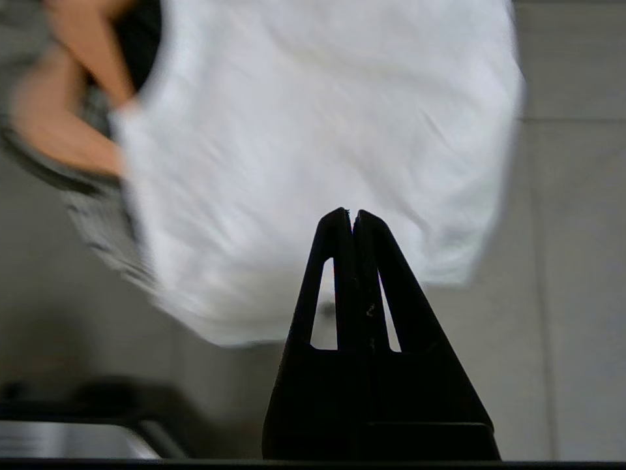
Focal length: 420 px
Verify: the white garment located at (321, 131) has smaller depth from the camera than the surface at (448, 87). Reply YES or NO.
NO
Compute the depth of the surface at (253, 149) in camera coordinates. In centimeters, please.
37 cm
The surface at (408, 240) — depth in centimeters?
36 cm
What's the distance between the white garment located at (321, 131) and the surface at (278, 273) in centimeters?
13 cm
